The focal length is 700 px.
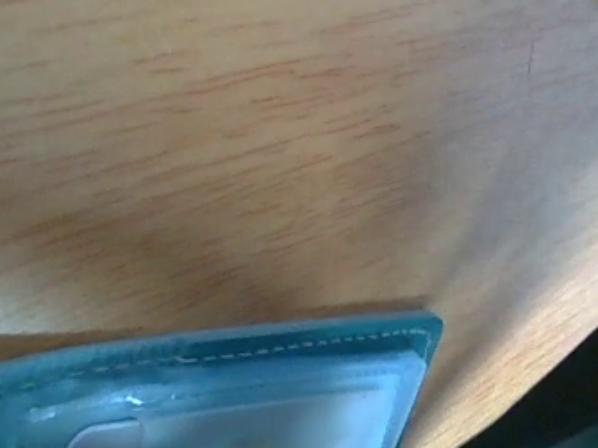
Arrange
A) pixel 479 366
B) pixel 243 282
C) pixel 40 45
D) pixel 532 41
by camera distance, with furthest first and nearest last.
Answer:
pixel 479 366 → pixel 532 41 → pixel 243 282 → pixel 40 45

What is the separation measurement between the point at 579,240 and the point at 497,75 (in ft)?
0.210

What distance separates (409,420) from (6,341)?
83 mm

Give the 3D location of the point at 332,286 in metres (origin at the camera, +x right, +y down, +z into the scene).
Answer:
(0.005, 0.009, 0.104)

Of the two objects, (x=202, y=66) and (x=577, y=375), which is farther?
(x=577, y=375)

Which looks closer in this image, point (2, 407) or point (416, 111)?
point (2, 407)

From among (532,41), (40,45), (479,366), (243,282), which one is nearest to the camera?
(40,45)

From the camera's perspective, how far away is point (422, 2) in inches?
3.76

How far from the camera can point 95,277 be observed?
0.247 feet

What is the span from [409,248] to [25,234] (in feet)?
0.213

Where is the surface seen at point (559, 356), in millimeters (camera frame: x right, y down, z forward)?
(69, 35, 184)

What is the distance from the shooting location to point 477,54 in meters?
0.108

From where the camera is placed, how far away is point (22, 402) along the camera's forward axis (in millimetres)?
71

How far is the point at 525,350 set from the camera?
0.165 m

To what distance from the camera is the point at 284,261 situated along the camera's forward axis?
95 mm

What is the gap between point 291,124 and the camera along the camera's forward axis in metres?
0.087

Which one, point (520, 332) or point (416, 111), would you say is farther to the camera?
point (520, 332)

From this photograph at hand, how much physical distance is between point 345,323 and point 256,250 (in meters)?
0.024

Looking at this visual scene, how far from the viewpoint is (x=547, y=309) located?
165 millimetres

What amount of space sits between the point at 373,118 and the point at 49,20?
47 millimetres

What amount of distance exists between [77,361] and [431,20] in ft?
0.211

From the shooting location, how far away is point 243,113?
0.081 meters

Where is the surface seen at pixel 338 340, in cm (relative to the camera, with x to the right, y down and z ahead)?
(0.6, 1.8, 10.6)
